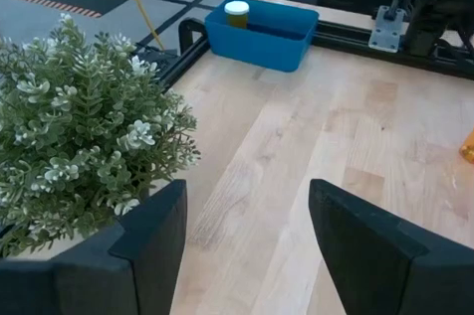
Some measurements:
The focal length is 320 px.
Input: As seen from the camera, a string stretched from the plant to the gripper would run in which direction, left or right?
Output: right
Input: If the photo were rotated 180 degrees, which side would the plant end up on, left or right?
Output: right
